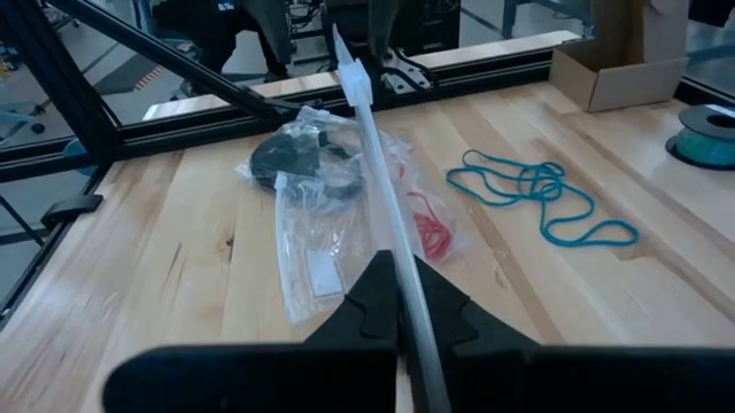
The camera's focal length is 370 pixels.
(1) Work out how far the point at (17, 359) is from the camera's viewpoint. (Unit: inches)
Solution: The camera is 11.0 in from the point at (17, 359).
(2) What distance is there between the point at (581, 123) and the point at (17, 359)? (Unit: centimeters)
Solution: Just about 58.0 cm.
